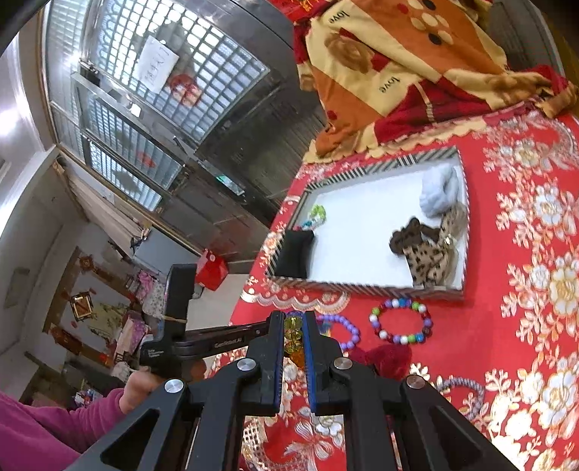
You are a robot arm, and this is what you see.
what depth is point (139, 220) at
265.0 centimeters
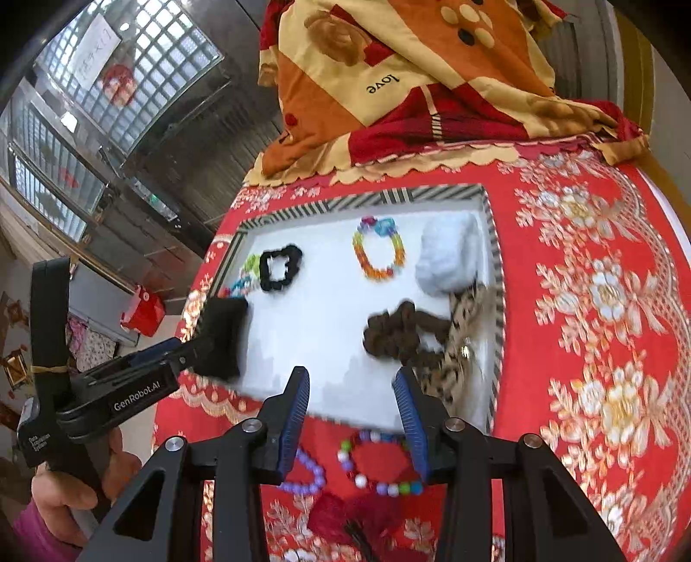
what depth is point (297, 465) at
20.9 centimeters
